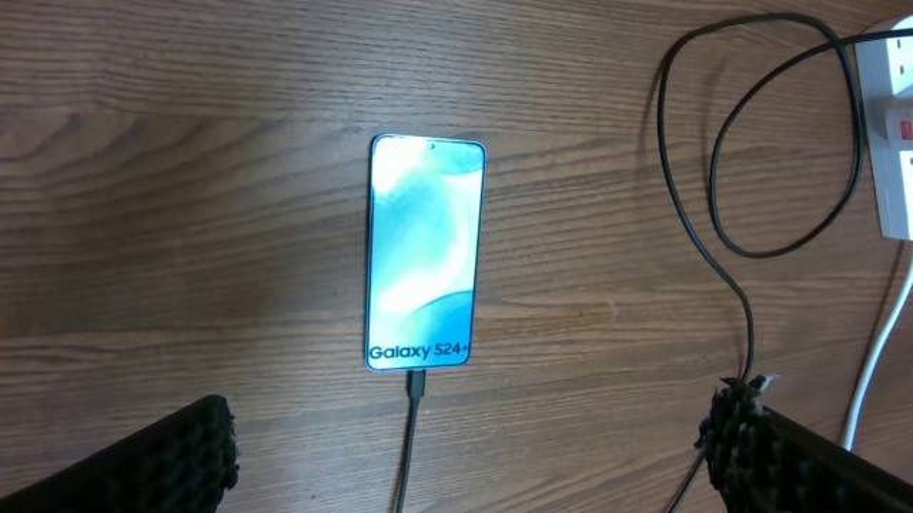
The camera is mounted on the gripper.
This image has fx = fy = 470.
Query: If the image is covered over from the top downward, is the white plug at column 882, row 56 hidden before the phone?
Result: yes
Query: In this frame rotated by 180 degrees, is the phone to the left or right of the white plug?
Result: right
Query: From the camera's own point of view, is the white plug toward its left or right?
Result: right
